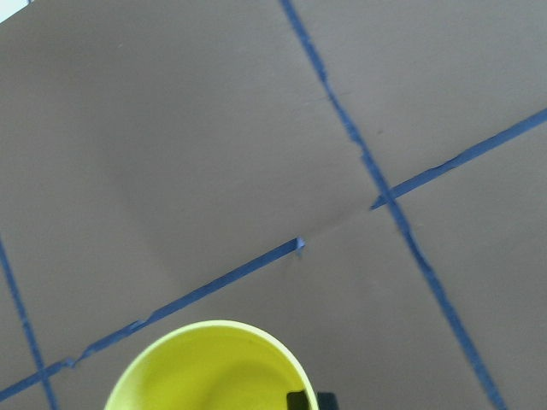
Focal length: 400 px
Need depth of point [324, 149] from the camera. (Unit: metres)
0.382 metres.
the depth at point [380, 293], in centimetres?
35.8 centimetres.
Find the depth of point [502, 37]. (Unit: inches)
14.2 inches.
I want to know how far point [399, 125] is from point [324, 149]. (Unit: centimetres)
7.3 centimetres.
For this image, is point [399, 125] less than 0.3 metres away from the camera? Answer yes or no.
No.
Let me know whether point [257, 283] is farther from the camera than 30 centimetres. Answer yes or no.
Yes.
